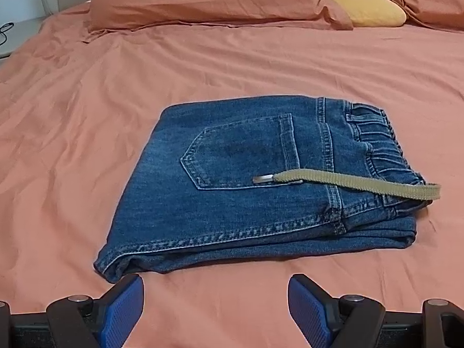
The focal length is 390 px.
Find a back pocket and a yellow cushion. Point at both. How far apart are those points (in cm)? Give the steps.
Back pocket: pixel (223, 157), depth ≈ 41.8 cm
Yellow cushion: pixel (367, 5), depth ≈ 86.6 cm
Difference in the image plane ≈ 59.8 cm
Depth difference = 86.6 − 41.8 = 44.8 cm
Distance = √(difference in the image plane² + depth difference²) = √(59.8² + 44.8²) = 74.7 cm
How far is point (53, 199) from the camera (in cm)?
45.2
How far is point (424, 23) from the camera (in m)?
0.87
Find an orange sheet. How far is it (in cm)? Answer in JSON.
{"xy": [2, 204], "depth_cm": 44.5}
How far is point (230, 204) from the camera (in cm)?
37.7
